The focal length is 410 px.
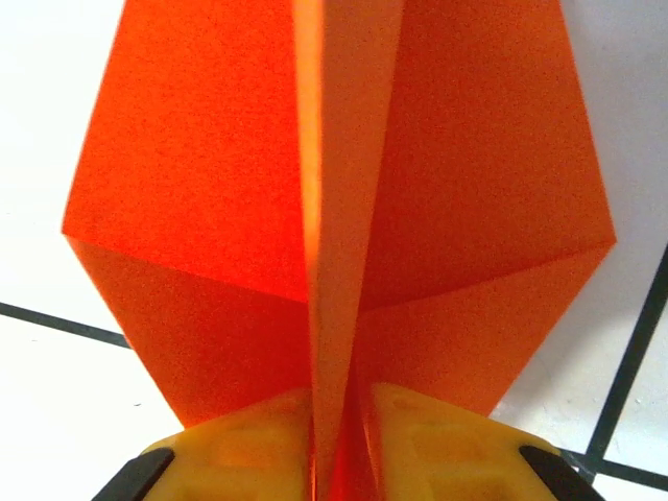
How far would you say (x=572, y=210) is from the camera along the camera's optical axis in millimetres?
82

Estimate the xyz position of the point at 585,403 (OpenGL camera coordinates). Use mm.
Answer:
(57, -34, -93)

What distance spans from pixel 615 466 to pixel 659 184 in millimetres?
65

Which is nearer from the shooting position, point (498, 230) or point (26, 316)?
point (498, 230)

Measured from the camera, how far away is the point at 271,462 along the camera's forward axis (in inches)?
2.45

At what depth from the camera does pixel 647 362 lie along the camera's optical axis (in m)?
0.088

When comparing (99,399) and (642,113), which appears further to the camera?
(99,399)

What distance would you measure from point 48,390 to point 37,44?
9.6 cm

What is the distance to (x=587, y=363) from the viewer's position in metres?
0.091

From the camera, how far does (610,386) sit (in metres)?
0.091

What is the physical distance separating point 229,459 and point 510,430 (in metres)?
0.048

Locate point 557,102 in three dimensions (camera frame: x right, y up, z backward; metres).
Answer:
(0.044, 0.030, -0.079)

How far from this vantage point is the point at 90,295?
0.112 metres

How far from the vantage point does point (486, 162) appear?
0.263ft

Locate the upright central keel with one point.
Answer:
(334, 314)

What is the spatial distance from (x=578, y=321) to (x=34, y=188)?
137 mm

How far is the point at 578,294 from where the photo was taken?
88 millimetres

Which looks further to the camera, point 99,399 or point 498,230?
point 99,399
